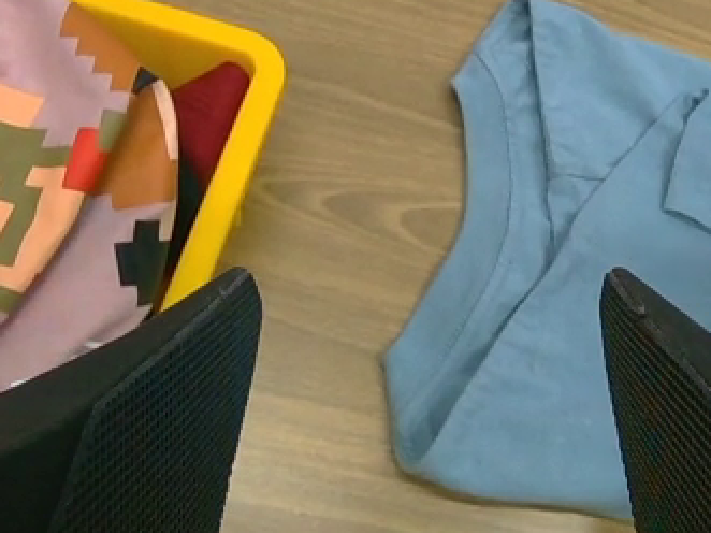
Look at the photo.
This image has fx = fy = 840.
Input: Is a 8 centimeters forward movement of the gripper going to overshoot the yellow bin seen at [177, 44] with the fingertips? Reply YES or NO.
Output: NO.
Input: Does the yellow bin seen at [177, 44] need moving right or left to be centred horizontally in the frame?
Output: right
